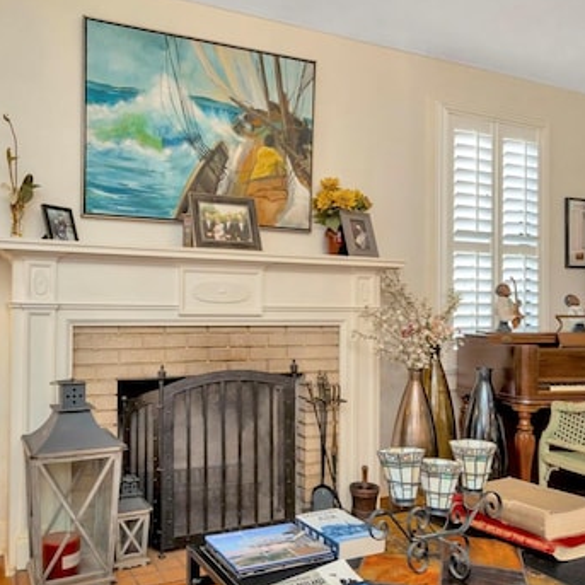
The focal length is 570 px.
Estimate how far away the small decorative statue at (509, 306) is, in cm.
340.8
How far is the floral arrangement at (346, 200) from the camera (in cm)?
309.8
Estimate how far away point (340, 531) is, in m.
1.506
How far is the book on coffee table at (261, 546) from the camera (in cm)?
147.2
